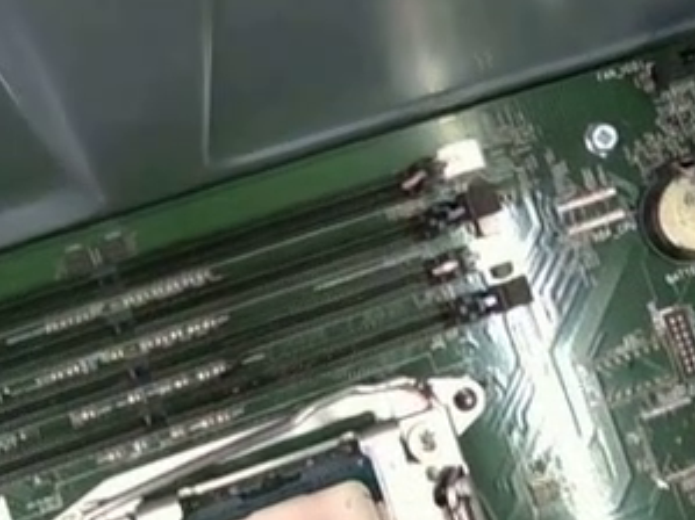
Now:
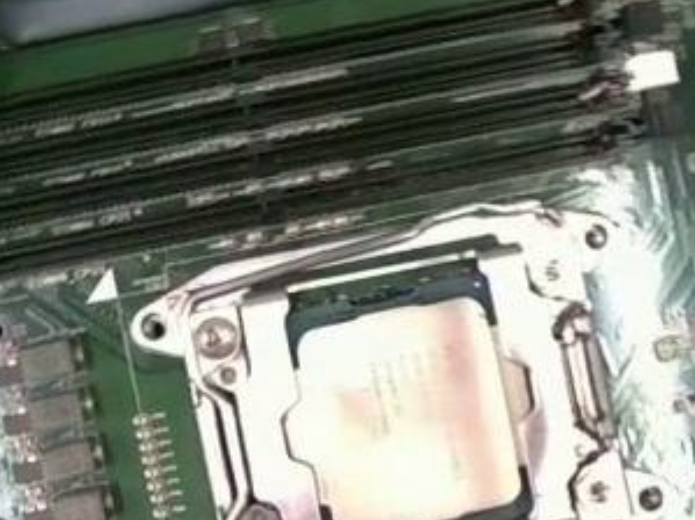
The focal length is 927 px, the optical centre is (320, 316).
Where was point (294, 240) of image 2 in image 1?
[179, 442]
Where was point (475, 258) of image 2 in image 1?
[354, 439]
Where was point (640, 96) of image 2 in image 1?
[487, 264]
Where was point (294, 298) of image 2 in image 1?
[186, 501]
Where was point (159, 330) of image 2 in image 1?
out of view
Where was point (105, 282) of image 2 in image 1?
out of view
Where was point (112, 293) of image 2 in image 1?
out of view
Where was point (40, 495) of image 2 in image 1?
out of view
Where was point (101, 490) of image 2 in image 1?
out of view
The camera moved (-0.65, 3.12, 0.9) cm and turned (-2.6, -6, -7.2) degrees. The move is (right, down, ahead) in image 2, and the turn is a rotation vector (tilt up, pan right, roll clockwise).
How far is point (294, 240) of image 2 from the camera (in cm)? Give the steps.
Match in image 1: (179, 442)
Lens distortion: small
Without the rotation = (179, 442) rotated by (2.6, 6, 7.2) degrees = (266, 386)
Disparity in y = 386 - 240 = 146 px
Pixels from centre = 386 - 316 = 70 px
Depth = (focal length * move down - pixels from centre * move ahead) / disparity = (927 * 3.12 - 70 * 0.9) / 146 = (2892.24 - 63) / 146 = 2829.24 / 146 = 19.4 cm
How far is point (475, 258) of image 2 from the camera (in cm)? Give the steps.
Match in image 1: (354, 439)
Lens distortion: small
Without the rotation = (354, 439) rotated by (2.6, 6, 7.2) degrees = (438, 407)
Disparity in y = 407 - 258 = 149 px
Pixels from centre = 407 - 316 = 91 px
Depth = (focal length * move down - pixels from centre * move ahead) / disparity = (927 * 3.12 - 91 * 0.9) / 149 = (2892.24 - 81.9) / 149 = 2810.34 / 149 = 18.9 cm
